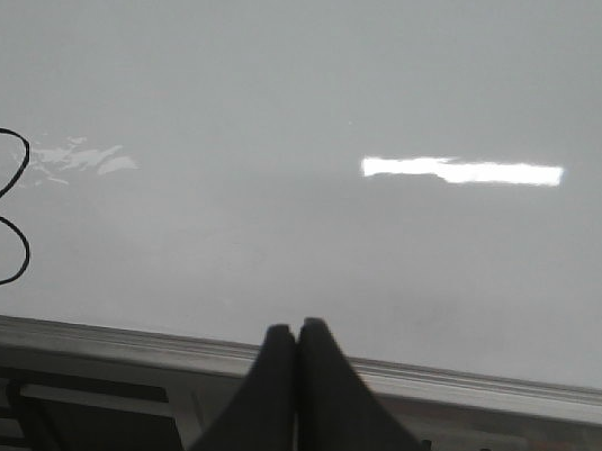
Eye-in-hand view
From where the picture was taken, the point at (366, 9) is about 28.1 cm away.
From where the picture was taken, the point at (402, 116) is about 28.6 cm away.
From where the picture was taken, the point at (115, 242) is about 33.1 cm away.
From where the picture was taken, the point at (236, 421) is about 7.9 cm away.
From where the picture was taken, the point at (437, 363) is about 30.2 cm away.
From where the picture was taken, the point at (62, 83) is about 32.8 cm away.
